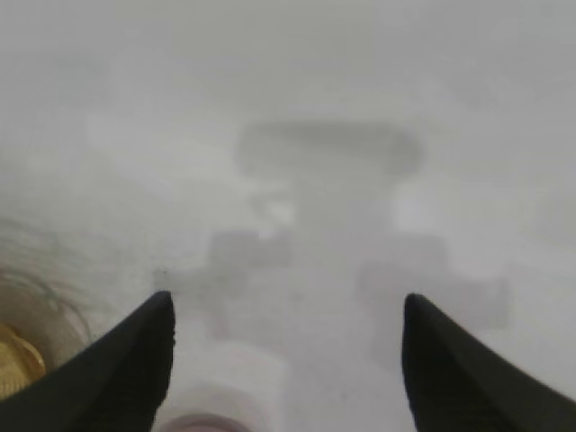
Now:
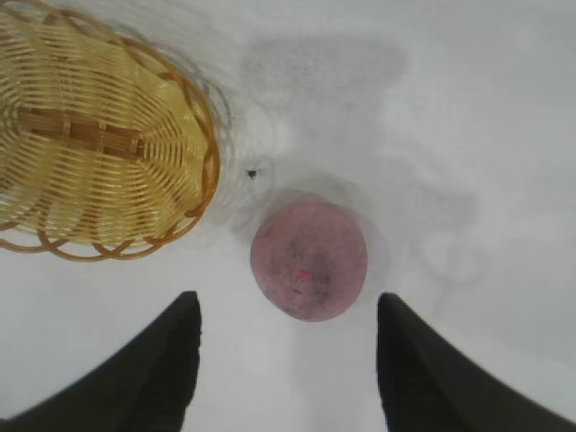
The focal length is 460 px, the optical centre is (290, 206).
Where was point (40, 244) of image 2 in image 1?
out of view
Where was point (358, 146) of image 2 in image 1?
[237, 346]
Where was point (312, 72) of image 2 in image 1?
[173, 274]
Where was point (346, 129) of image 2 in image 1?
[221, 329]
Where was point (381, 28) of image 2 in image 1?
[236, 217]
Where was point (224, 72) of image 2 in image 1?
[78, 289]
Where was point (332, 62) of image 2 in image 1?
[192, 260]
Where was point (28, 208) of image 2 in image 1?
out of view
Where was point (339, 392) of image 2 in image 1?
out of view
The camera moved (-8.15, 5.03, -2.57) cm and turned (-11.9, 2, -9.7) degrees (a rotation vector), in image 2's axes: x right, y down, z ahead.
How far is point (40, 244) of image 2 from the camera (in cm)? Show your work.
Match in image 1: out of view, so can't triangulate
Estimated depth ~ 28.7 cm
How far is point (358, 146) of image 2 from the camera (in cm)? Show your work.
Match in image 1: (237, 346)
Lens distortion: small
With the camera's turn undone = (237, 346) rotated by (11.9, -2, 9.7) degrees = (209, 236)
Disparity in x = 209 - 358 = -149 px
Pixels from centre = 209 - 290 = -81 px
Depth = (focal length * move right - pixels from centre * move ahead) / disparity = (460 * (-8.15) - (-81) * (-2.57)) / (-149) = (-3749 - 208.17) / (-149) = -3957.17 / (-149) = 26.6 cm
